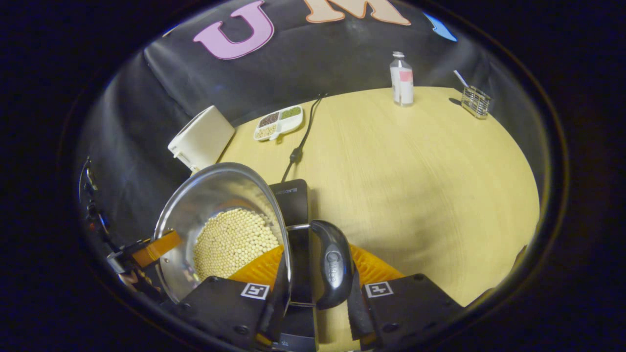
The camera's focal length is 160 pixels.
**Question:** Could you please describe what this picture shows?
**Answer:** A wide-angle view shows a robotic gripper at the black handle of a metal pot holding small pale round pieces, on a light wooden table with a bottle, a divided tray and a white appliance, in front of a dark backdrop with colourful letters.

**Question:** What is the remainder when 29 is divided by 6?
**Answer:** The remainder is 5.

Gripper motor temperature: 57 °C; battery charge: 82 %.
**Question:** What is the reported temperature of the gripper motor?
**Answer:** 57 °C

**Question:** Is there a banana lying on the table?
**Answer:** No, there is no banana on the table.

**Question:** Taking the spot at pixel [233, 176] as the closer one, how much farther is the spot at pixel [325, 186]?
**Answer:** 8.5 cm behind.

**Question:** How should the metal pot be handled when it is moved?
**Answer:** It should be gripped firmly by its black handle and kept level so that its contents do not spill.

**Question:** Say which is nearer to the lens: the spot at pixel [338, 251] or the pot at pixel [210, 195].
**Answer:** Closer: the spot at pixel [338, 251]

**Question:** Which object, the spot at pixel [240, 273] or the point at pixel [293, 200], has more distance to the camera?
**Answer:** Farther: the point at pixel [293, 200]

**Question:** If you measured straight from the spot at pixel [325, 186] to the pot at pixel [210, 195] with a ruler, what would you get?
**Answer:** Straight line: 19.7 cm.

